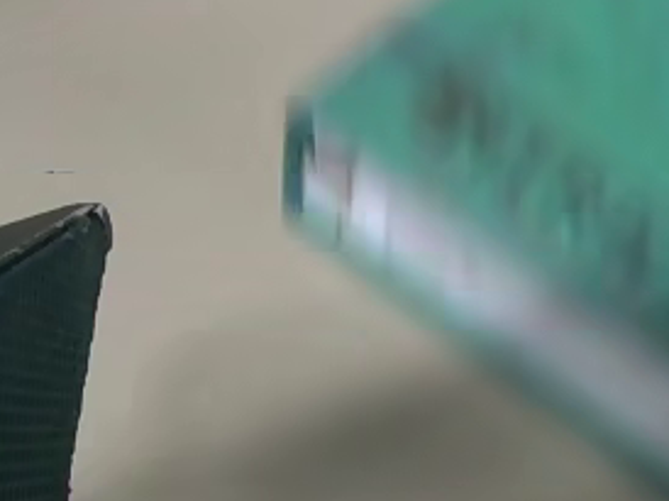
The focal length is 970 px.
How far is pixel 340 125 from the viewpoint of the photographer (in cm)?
16.8

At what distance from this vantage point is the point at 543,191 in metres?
0.166

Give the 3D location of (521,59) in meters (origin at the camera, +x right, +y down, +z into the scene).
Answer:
(0.036, -0.037, 0.182)

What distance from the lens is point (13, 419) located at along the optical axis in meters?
0.077

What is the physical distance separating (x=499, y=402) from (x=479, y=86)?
5.7cm

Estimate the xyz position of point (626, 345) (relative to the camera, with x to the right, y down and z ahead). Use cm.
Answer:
(4.5, 1.5, 15.1)

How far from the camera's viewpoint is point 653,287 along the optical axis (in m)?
0.157

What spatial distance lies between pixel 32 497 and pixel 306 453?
83 millimetres

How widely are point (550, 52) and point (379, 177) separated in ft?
0.153

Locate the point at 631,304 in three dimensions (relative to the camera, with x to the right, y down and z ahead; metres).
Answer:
(0.048, 0.008, 0.155)

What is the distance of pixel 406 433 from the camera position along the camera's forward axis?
17.0 cm

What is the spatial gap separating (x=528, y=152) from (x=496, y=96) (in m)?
0.013

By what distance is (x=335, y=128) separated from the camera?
16.8 cm

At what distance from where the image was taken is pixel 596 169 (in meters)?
0.170

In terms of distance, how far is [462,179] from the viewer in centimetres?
16.6

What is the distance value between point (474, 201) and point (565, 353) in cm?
2.9

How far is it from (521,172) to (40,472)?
0.107 meters

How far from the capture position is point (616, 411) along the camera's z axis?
0.537 feet
